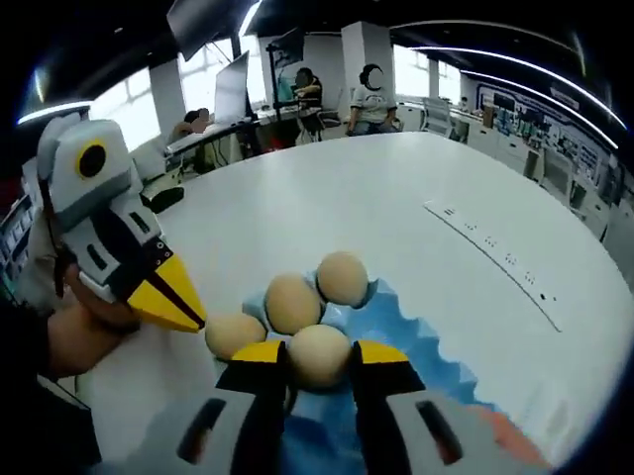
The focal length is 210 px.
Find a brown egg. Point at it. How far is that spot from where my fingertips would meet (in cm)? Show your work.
Where the fingertips would meet: pixel (337, 331), depth ≈ 12.8 cm
Brown egg: pixel (342, 274), depth ≈ 15.3 cm
Ahead = object depth - fingertip depth = 15.3 - 12.8 = 2.5 cm
Right of the fingertips ≈ 0.5 cm
Down from the fingertips ≈ -3.4 cm
Distance = √(ahead² + right² + down²) = √(2.5² + 0.5² + (-3.4)²) = 4.2 cm
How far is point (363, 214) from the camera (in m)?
0.291
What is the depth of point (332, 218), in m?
0.289
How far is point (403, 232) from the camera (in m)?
0.255
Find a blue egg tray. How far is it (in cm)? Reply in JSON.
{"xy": [327, 426], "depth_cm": 8.4}
